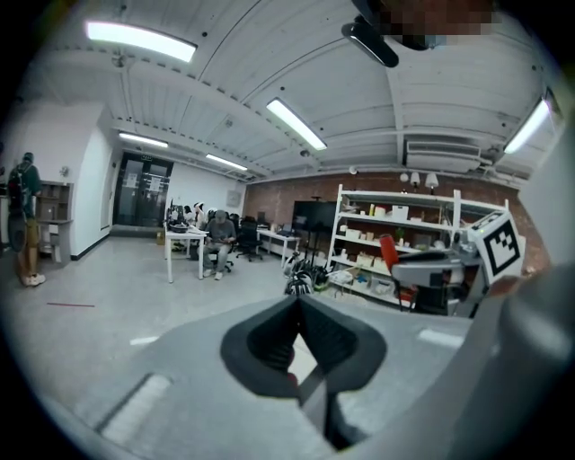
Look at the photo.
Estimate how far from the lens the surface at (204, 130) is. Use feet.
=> 7.7
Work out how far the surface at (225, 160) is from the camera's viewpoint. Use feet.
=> 10.4
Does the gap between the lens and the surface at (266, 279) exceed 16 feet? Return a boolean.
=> false
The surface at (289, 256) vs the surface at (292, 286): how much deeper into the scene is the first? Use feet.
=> 6.1
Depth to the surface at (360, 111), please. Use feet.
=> 5.0
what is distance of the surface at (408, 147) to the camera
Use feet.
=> 5.3
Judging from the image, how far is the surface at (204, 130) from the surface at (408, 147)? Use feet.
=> 13.2
